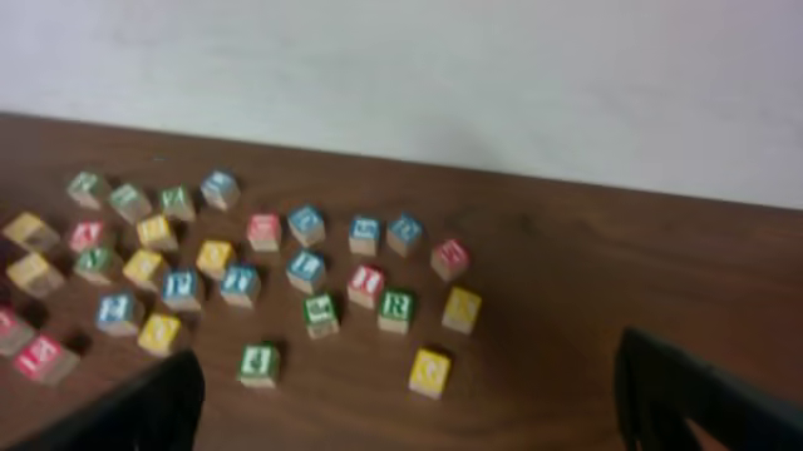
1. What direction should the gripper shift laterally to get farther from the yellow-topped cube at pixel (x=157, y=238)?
right
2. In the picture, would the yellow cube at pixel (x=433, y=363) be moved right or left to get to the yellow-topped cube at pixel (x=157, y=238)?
left
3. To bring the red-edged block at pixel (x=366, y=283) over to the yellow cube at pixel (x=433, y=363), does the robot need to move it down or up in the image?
down
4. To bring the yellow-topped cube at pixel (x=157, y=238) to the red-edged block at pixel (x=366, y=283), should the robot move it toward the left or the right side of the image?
right
